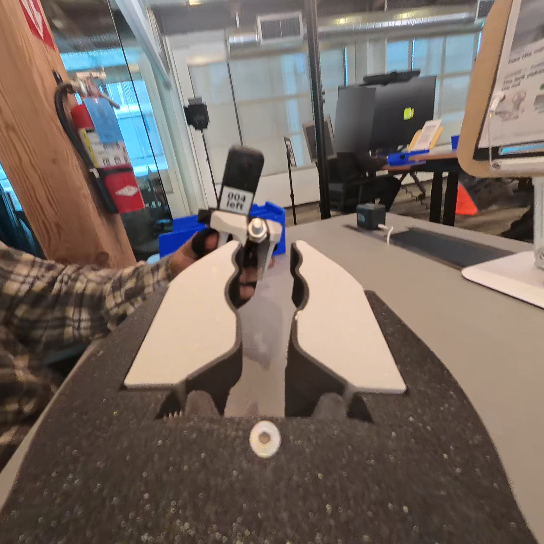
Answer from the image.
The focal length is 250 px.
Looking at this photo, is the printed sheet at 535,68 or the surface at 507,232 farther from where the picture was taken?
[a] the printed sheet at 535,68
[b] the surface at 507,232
b
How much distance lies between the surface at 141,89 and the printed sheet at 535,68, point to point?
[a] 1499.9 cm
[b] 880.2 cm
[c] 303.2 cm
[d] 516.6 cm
d
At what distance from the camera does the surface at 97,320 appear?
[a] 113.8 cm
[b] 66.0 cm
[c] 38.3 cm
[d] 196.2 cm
c
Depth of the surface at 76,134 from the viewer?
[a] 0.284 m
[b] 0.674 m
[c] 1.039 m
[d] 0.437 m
b
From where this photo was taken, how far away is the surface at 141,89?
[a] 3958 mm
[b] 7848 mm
a
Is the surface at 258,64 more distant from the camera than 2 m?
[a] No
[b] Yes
b
